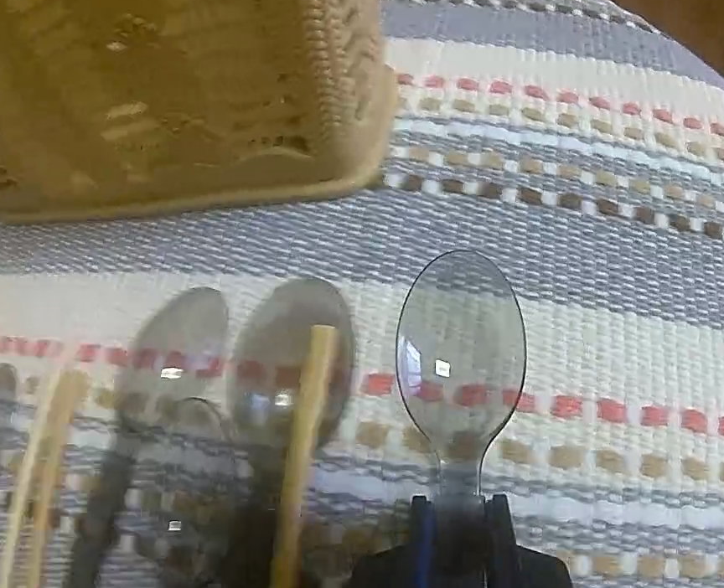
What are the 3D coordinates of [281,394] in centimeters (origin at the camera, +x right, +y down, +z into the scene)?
(-2.3, 2.8, 14.4)

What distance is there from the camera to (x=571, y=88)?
0.185 meters

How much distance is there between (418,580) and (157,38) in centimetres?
13.8

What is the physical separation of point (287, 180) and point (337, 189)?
17 mm

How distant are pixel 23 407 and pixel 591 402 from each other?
0.632 feet

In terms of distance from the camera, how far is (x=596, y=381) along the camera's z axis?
0.430ft

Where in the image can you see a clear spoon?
(459, 384)

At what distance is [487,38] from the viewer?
205 mm

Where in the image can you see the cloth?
(673, 317)

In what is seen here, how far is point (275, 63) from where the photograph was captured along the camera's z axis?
12.5cm

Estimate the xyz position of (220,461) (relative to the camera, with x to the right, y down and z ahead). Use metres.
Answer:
(-0.041, 0.045, 0.137)

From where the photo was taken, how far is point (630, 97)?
18.0cm

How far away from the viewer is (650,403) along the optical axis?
0.413 ft

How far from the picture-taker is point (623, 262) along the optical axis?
14.7cm

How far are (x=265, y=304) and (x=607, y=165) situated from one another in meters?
0.125

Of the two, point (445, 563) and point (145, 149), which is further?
point (145, 149)

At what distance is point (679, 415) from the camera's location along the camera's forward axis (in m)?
0.123

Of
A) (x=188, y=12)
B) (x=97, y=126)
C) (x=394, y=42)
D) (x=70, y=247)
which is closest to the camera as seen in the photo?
(x=188, y=12)
